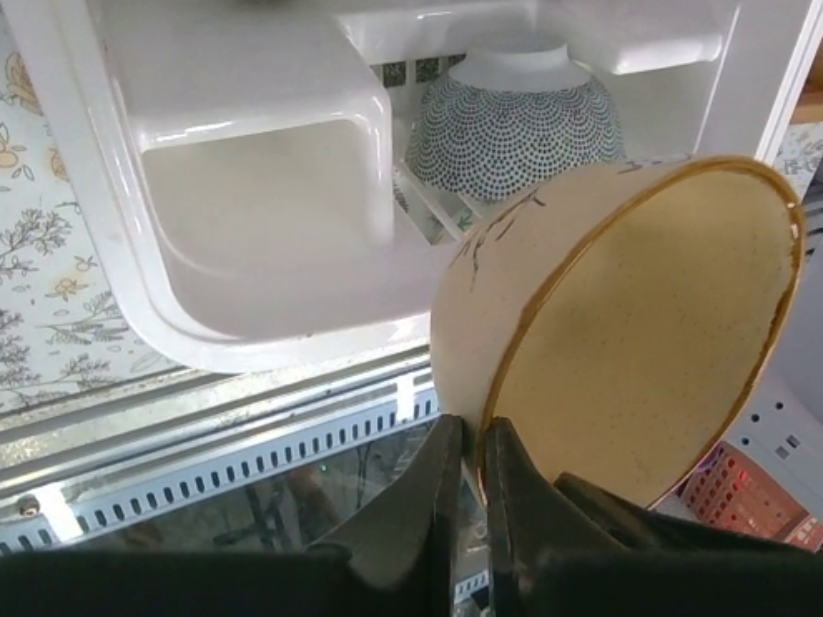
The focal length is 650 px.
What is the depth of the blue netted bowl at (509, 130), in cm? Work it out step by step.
Actual span ≈ 10.1 cm
Edges: (404, 154), (602, 84)
Span in the image = √((602 - 404)² + (154 - 84)²) = 210 px
Depth = focal length · actual span / span in the image = 650 · 10.1 / 210 = 31.3 cm
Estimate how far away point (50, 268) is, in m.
0.329
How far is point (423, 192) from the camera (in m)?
0.318
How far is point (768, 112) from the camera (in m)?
0.321
